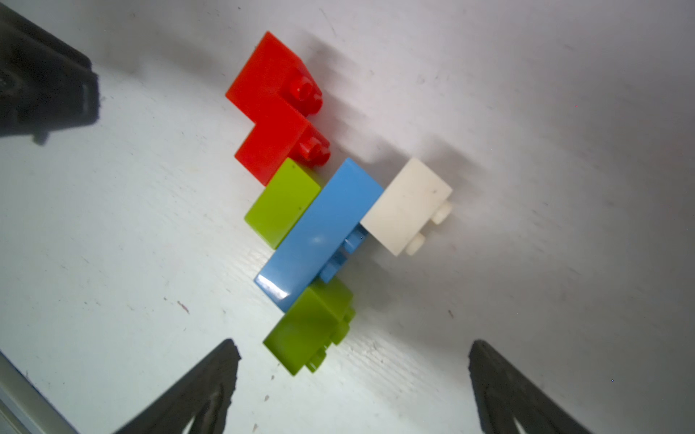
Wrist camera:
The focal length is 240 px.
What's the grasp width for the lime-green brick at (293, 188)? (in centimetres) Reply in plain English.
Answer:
The physical width of the lime-green brick at (293, 188) comes out to 1.9 centimetres.
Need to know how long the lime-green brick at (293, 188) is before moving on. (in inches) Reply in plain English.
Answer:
Judging from the image, the lime-green brick at (293, 188) is about 1.4 inches long.
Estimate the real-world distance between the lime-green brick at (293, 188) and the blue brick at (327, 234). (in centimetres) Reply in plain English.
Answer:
The real-world distance between the lime-green brick at (293, 188) and the blue brick at (327, 234) is approximately 2.3 centimetres.
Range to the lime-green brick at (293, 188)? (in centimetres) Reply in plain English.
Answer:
The estimated depth of the lime-green brick at (293, 188) from the camera is 10.3 centimetres.
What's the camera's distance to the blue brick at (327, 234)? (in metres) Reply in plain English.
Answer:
The estimated depth of the blue brick at (327, 234) from the camera is 0.100 metres.
